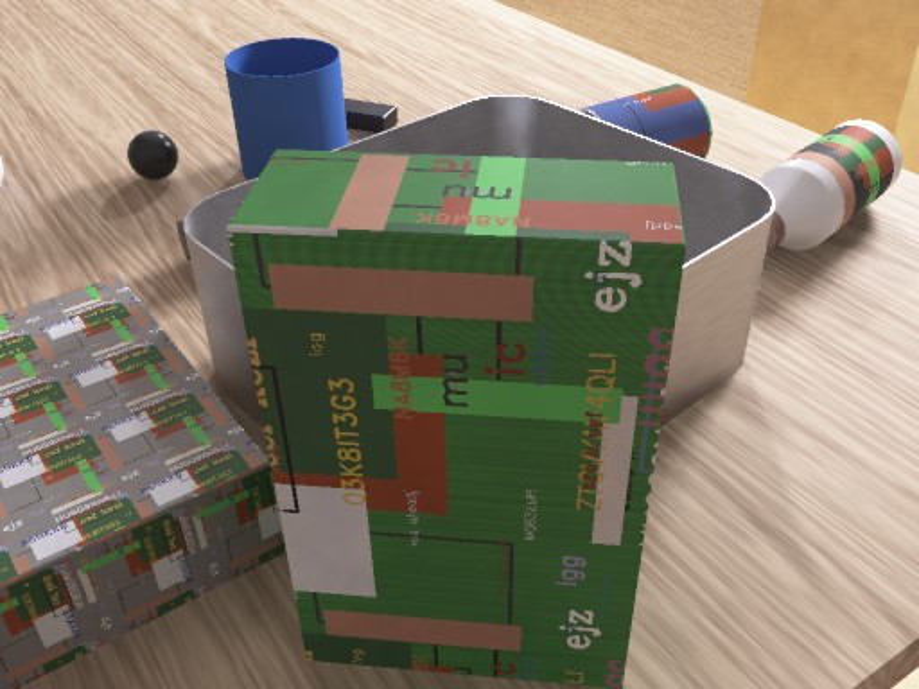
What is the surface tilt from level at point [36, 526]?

0°

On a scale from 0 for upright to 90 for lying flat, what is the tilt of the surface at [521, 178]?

90°

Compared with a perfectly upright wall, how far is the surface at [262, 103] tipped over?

0°

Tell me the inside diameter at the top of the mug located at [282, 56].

9.4 centimeters

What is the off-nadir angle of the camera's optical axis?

54°

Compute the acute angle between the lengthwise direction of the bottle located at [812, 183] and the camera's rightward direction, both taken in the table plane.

46°

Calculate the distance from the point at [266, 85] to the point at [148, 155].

12.9 centimeters

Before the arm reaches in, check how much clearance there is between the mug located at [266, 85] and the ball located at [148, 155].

5.3 centimeters

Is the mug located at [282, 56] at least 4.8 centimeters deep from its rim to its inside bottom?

yes

